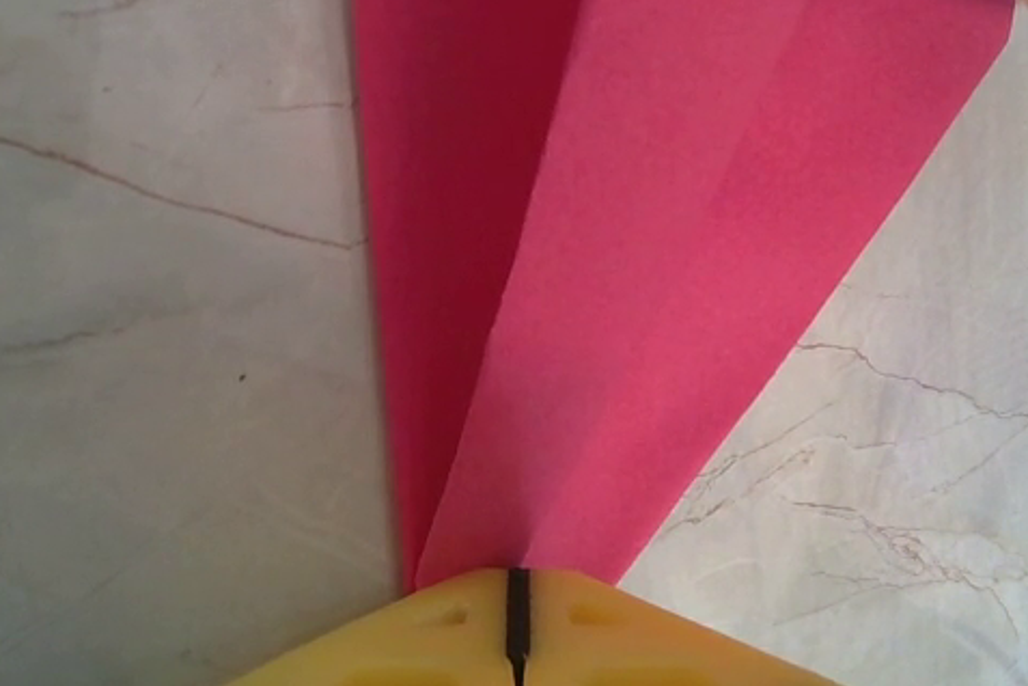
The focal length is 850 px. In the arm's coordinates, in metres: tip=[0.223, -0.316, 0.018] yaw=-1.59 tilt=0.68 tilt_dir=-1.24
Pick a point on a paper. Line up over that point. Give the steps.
Paper: pixel (761, 61)
Going straight down, the gripper lands at: (504, 605)
Error right in the picture ≈ 0.022 m
Error up in the picture ≈ 0.058 m
Picture right, in the arm's axes = (cos(yaw), sin(yaw)) = (cos(-1.59), sin(-1.59)) = (-0.019, -1.000)
Picture up, in the arm's axes = (-sin(yaw), cos(yaw)) = (1.000, -0.019)
Move = error right × picture right + error up × picture up = 0.022 × (-0.019, -1.000) + 0.058 × (1.000, -0.019) = (0.058, -0.023) m
Target = tip + move = (0.223, -0.316) + (0.058, -0.023) = (0.281, -0.339) m
Length of the move = √(0.058² + (-0.023)²) = 0.062 m
Lined up before moving (within 0.02 m)? 0.062 ≥ 0.02, so no
